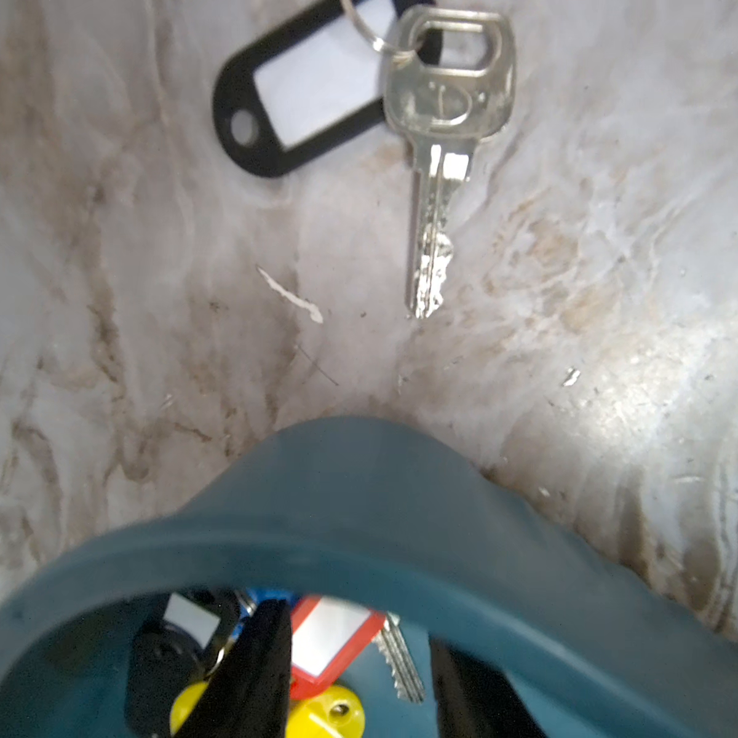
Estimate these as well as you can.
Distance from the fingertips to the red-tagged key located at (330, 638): 2.6 cm.
